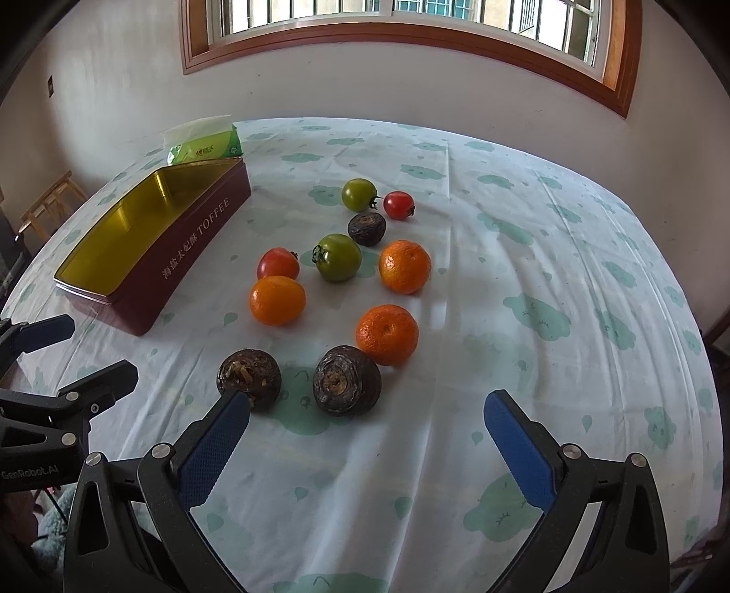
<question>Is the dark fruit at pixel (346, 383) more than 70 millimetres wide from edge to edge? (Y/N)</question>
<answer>N</answer>
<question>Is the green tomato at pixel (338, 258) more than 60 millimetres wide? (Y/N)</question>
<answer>N</answer>
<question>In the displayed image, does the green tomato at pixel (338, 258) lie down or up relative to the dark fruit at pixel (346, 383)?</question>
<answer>up</answer>
